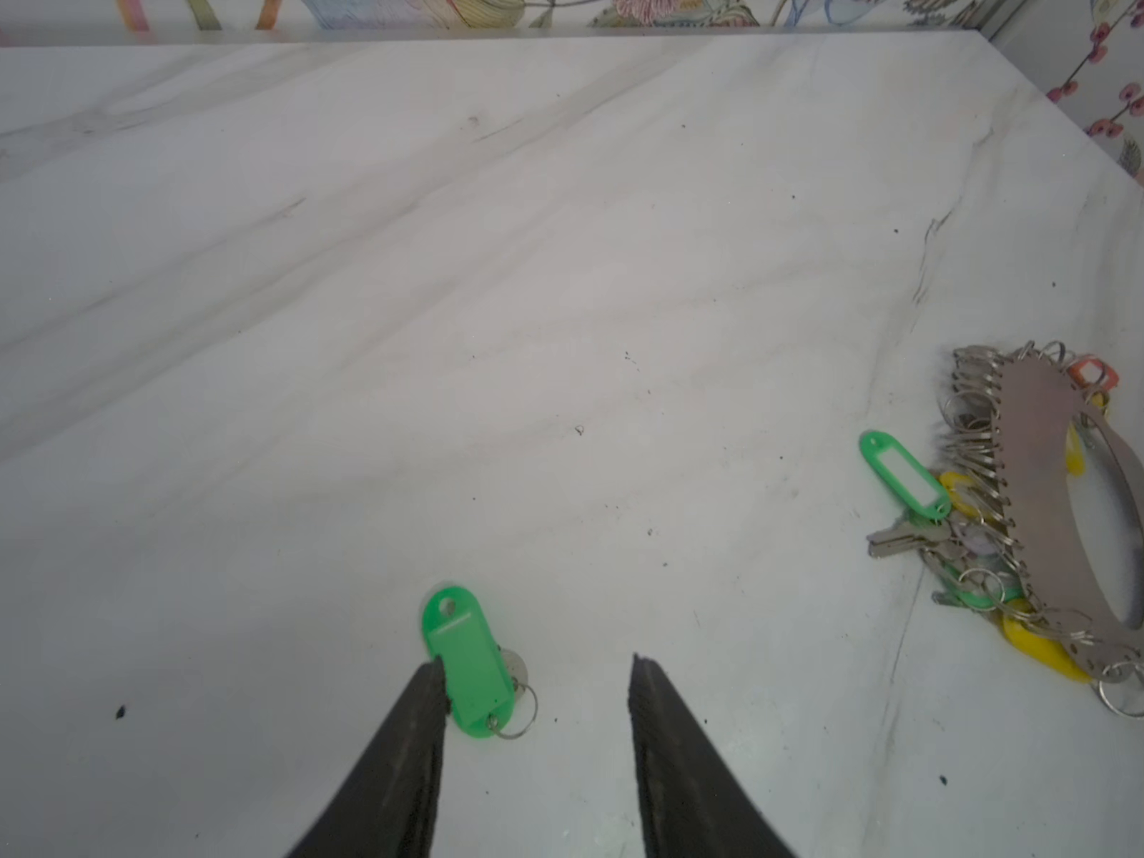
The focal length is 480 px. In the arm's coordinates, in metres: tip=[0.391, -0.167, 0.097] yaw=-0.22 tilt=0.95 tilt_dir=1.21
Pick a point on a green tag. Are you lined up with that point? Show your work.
Green tag: pixel (458, 638)
Where the gripper would land if lowered straight down: (488, 689)
Gap right in the image ~ -0.012 m
Gap up in the image ~ 0.015 m
Image right, in the arm's axes = (cos(yaw), sin(yaw)) = (cos(-0.22), sin(-0.22)) = (0.976, -0.218)
Image up, in the arm's axes = (-sin(yaw), cos(yaw)) = (0.218, 0.976)
Move = gap right * image right + gap up * image up = -0.012 * (0.976, -0.218) + 0.015 * (0.218, 0.976) = (-0.008, 0.017) m
Target = tip + move = (0.391, -0.167) + (-0.008, 0.017) = (0.383, -0.150) m
Distance to move = sqrt((-0.008)**2 + 0.017**2) = 0.019 m
Lined up (within 0.02 m)? 0.019 < 0.02, so yes
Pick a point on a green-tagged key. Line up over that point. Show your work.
Green-tagged key: pixel (892, 462)
Where the gripper would land if lowered straight down: (488, 689)
Gap right in the image ~ 0.206 m
Gap up in the image ~ 0.093 m
Image right, in the arm's axes = (cos(yaw), sin(yaw)) = (cos(-0.22), sin(-0.22)) = (0.976, -0.218)
Image up, in the arm's axes = (-sin(yaw), cos(yaw)) = (0.218, 0.976)
Move = gap right * image right + gap up * image up = 0.206 * (0.976, -0.218) + 0.093 * (0.218, 0.976) = (0.221, 0.046) m
Target = tip + move = (0.391, -0.167) + (0.221, 0.046) = (0.612, -0.121) m
Distance to move = sqrt(0.221**2 + 0.046**2) = 0.226 m
Lined up already (within 0.02 m)? 0.226 >= 0.02, so no
